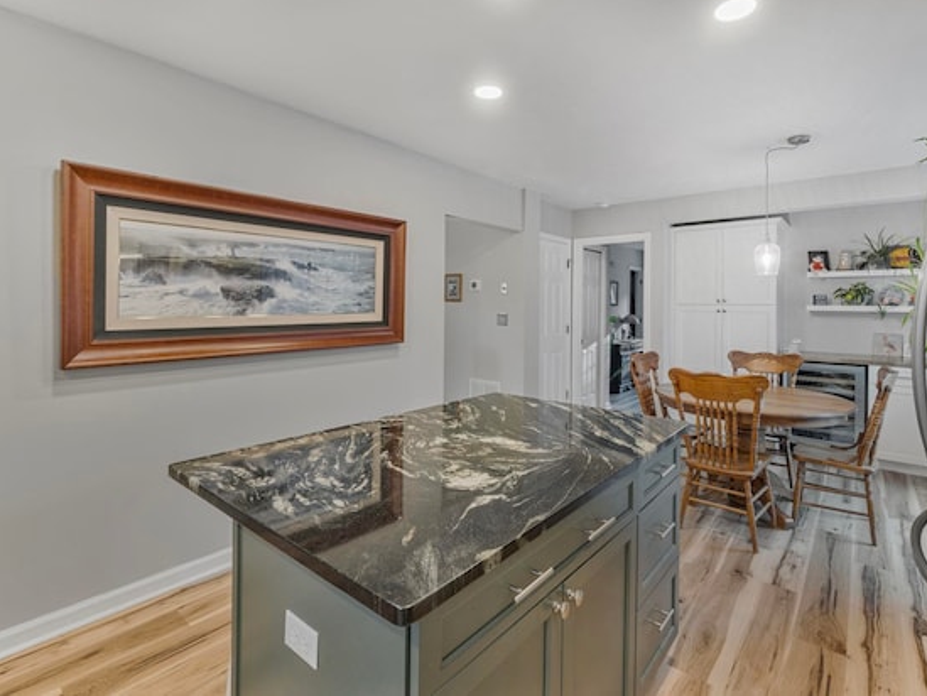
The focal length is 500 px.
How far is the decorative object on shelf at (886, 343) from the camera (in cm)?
449.2
